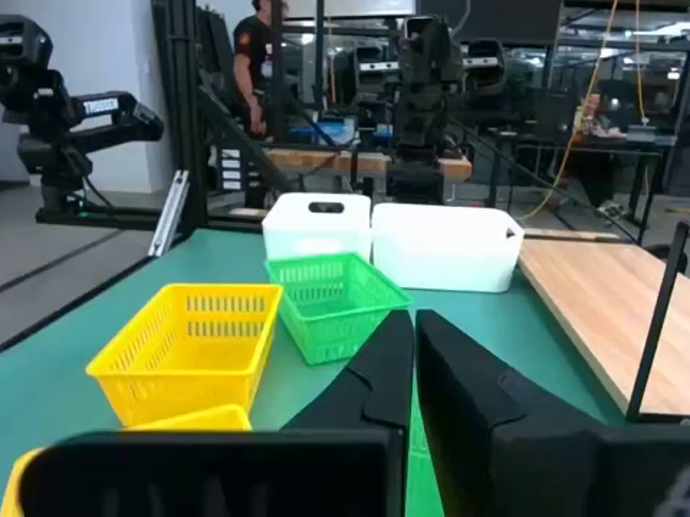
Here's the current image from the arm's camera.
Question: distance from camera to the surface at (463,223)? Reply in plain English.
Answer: The image puts the surface at (463,223) at a depth of 63.3 cm.

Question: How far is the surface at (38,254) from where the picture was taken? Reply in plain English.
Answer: The z-distance from the camera to the surface at (38,254) is 286.9 cm.

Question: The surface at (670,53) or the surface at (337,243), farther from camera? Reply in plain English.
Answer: Between the surface at (337,243) and the surface at (670,53), the one that lies farther from the camera is the surface at (670,53).

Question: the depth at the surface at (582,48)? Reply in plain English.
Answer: From the lens, the surface at (582,48) is about 403.0 cm away.

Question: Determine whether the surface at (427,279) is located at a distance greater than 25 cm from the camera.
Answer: yes

